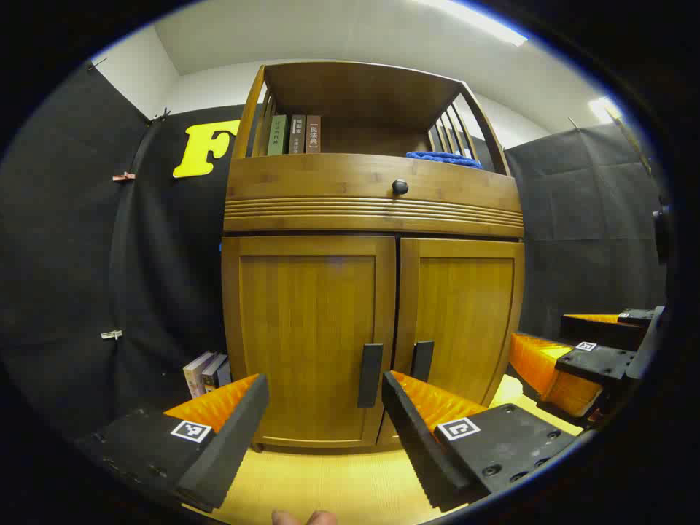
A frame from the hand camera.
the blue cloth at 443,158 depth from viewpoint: 46.2 cm
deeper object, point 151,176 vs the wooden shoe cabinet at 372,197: point 151,176
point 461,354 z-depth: 38.0 cm
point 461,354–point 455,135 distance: 67.9 cm
